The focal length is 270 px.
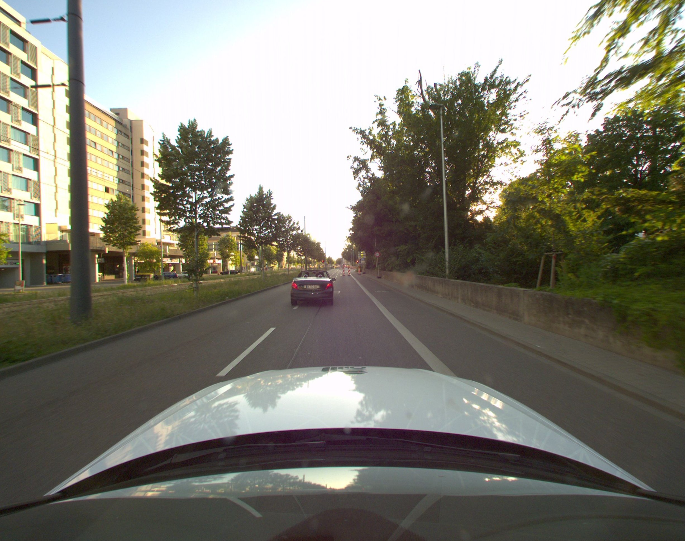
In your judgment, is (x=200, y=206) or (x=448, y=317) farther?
(x=200, y=206)

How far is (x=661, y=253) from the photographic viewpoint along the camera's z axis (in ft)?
19.9

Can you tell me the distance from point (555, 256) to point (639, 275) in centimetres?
301

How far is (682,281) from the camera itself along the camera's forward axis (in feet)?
16.2

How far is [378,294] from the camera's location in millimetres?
14560

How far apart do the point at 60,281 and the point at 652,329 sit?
55.7 metres

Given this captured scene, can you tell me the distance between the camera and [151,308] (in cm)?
752

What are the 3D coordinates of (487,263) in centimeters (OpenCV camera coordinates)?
(550, -26, 1033)

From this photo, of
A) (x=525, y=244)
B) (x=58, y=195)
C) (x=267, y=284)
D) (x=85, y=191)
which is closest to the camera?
(x=85, y=191)

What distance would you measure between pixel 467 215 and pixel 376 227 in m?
14.3

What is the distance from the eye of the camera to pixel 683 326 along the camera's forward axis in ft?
11.1

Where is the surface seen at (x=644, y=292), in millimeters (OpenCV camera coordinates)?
(4825, 349, 4379)

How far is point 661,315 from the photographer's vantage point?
3.59 metres

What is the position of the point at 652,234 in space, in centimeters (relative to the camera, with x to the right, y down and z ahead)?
(694, -80, 612)

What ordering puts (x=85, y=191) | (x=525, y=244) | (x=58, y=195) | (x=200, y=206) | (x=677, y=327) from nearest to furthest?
1. (x=677, y=327)
2. (x=85, y=191)
3. (x=525, y=244)
4. (x=200, y=206)
5. (x=58, y=195)

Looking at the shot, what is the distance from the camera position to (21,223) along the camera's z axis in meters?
31.7

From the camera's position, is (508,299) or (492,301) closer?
(508,299)

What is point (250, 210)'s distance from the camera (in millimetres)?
20379

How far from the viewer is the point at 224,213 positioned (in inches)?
446

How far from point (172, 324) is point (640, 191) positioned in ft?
37.6

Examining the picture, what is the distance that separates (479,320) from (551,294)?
1.72 m

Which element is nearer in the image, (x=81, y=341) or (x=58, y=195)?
(x=81, y=341)

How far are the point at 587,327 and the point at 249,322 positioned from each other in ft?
24.0
